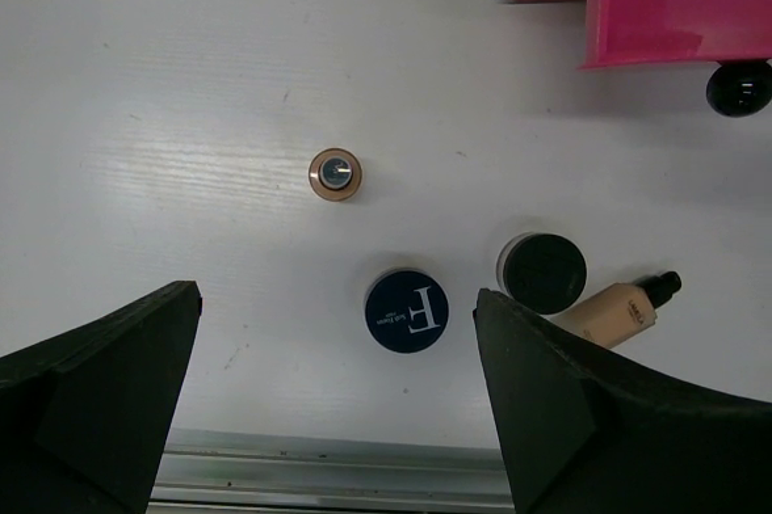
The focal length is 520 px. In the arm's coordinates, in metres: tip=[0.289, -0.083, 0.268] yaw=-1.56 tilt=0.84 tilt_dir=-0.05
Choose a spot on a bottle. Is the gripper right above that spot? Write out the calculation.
Bottle: pixel (615, 314)
Where the gripper would land: (327, 247)
Gap right in the picture ≈ 0.216 m
Gap up in the picture ≈ -0.048 m
Picture right, in the arm's axes = (cos(yaw), sin(yaw)) = (cos(-1.56), sin(-1.56)) = (0.011, -1.000)
Picture up, in the arm's axes = (-sin(yaw), cos(yaw)) = (1.000, 0.011)
Move = gap right * picture right + gap up * picture up = 0.216 * (0.011, -1.000) + (-0.048) * (1.000, 0.011) = (-0.046, -0.217) m
Target = tip + move = (0.289, -0.083) + (-0.046, -0.217) = (0.243, -0.300) m
Distance to move = sqrt((-0.046)^2 + (-0.217)^2) = 0.222 m
Lined up (within 0.02 m)? 0.222 >= 0.02, so no
